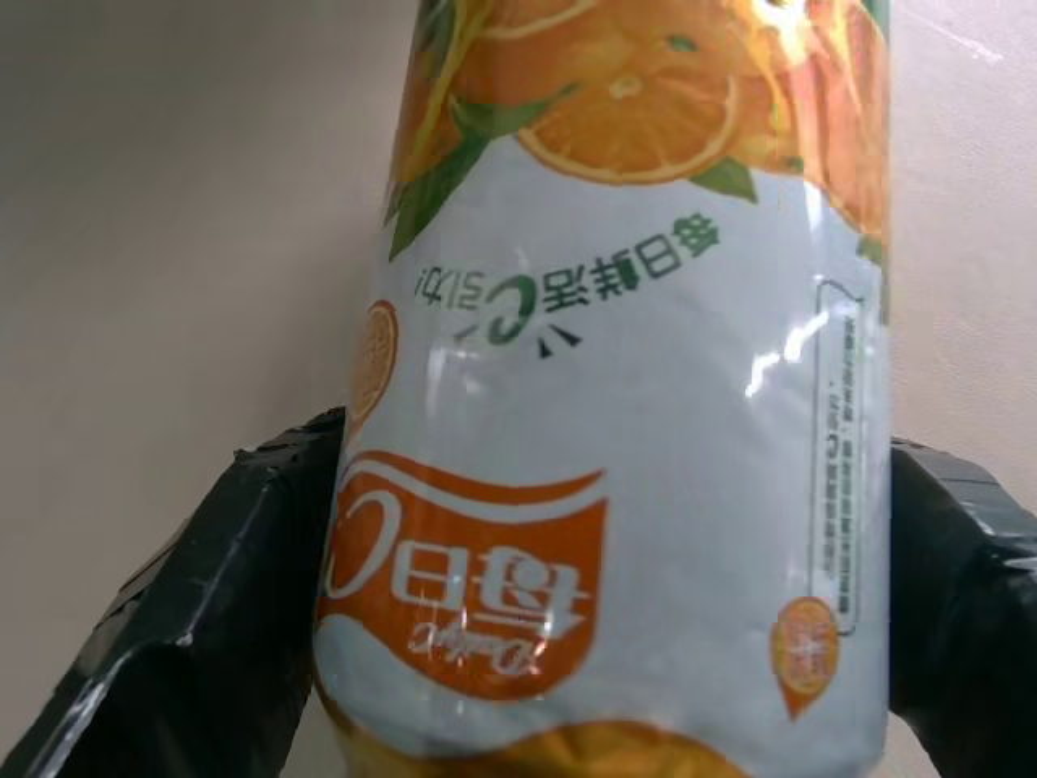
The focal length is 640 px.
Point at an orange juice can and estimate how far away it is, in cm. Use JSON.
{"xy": [606, 566], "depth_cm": 5.5}
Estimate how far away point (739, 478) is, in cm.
5.5
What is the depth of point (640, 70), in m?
0.059
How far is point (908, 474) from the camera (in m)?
0.071
